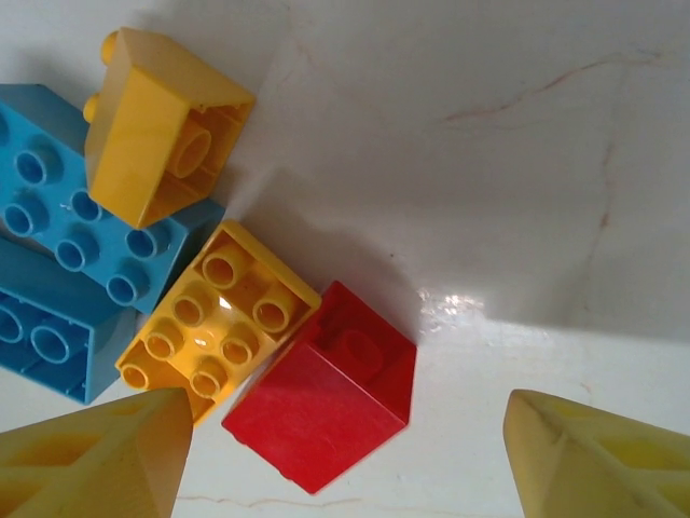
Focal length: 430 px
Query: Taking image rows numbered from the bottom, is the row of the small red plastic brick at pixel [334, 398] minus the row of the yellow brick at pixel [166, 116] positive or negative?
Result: Negative
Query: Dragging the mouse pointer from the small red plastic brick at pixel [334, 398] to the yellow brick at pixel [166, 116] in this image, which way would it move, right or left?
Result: Left
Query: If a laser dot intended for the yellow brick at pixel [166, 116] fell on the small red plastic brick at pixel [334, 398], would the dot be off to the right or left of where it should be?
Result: Right
